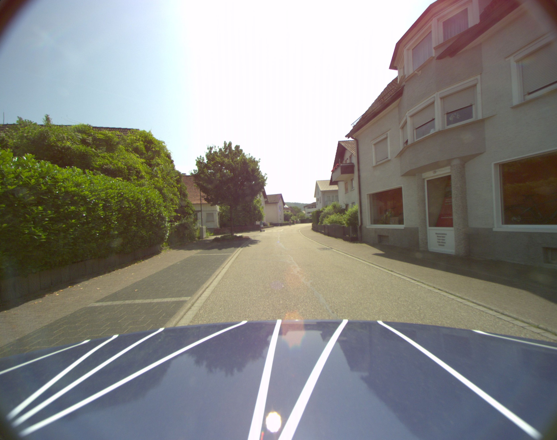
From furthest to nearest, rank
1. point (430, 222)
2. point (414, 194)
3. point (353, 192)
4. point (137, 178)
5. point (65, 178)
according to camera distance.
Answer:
point (353, 192) → point (137, 178) → point (414, 194) → point (430, 222) → point (65, 178)

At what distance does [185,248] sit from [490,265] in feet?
46.1

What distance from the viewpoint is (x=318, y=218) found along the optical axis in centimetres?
2332

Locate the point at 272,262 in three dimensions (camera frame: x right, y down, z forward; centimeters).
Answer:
(-31, 162, 798)

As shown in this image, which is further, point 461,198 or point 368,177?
point 368,177

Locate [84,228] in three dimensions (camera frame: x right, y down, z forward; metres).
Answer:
(-5.24, 0.17, 5.25)

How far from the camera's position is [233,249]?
11506mm

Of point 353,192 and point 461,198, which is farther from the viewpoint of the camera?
point 353,192

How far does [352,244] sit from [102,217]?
38.0 ft

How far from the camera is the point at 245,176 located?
16466mm

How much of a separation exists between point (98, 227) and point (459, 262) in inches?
439

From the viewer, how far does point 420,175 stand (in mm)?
7389

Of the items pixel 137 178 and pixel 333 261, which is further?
pixel 137 178

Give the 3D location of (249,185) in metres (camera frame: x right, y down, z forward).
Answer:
(-2.33, -2.80, 15.16)

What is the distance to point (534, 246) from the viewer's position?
4.82m

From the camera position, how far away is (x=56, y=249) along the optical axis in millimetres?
4474

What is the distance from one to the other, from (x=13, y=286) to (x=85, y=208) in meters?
2.10

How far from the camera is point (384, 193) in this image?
9.78 m

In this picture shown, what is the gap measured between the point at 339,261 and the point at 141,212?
8.14 m

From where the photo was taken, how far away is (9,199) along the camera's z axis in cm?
363

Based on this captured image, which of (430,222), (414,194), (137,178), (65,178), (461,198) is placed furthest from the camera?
(137,178)

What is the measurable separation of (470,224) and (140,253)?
12.8 metres

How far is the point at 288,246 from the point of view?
13015 mm
